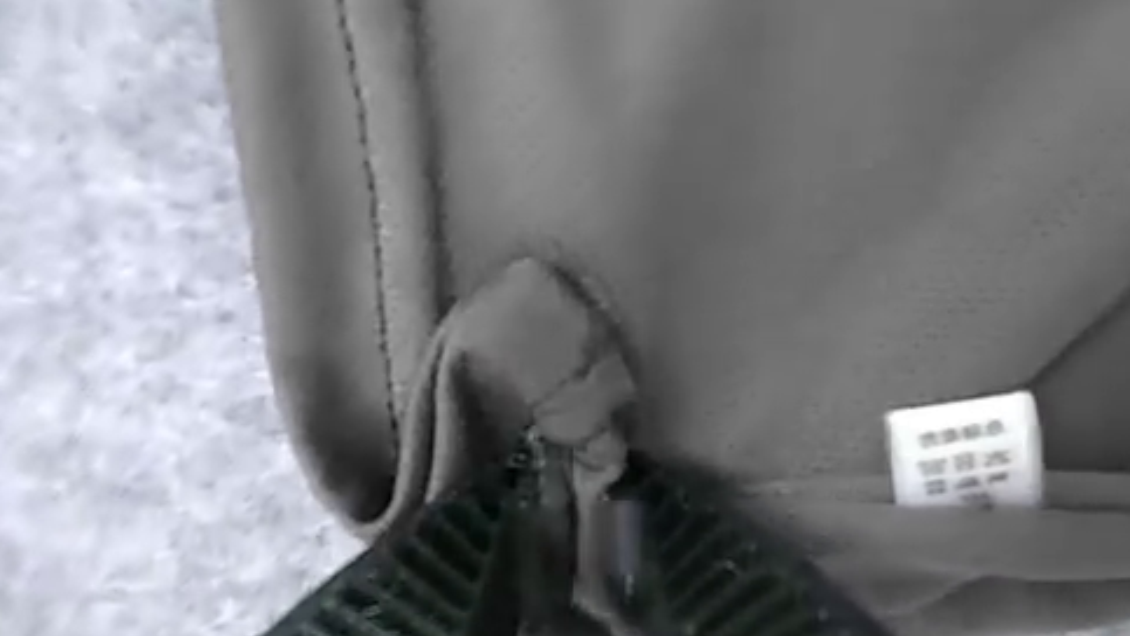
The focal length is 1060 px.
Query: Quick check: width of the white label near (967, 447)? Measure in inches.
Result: approximately 0.7 inches
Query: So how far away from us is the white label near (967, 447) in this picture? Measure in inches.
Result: approximately 4.7 inches
